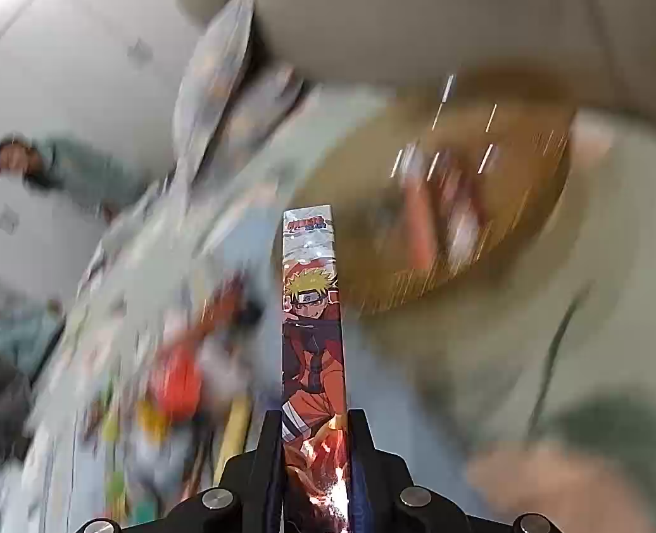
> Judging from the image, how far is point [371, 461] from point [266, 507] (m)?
0.029
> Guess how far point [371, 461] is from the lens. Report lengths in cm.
8.8
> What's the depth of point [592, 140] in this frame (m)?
0.257
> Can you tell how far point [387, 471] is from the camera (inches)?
3.3
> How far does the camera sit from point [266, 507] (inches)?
2.8
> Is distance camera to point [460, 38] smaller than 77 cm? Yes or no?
Yes.
